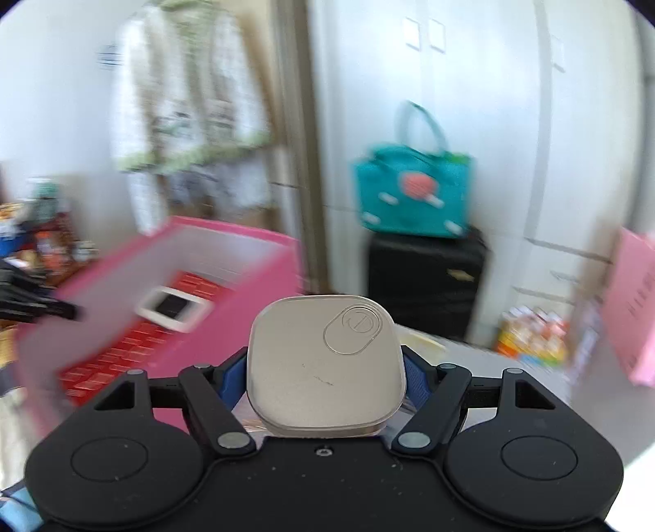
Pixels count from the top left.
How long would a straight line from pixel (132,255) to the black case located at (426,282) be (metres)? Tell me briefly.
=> Pixel (132,255) and the black case located at (426,282) are 0.719m apart.
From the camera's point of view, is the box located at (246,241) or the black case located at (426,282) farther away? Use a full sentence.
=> Seen from the camera, of the black case located at (426,282) and the box located at (246,241) the further one is the black case.
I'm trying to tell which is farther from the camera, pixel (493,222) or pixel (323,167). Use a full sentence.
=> As for pixel (493,222) and pixel (323,167), the farther away is pixel (323,167).
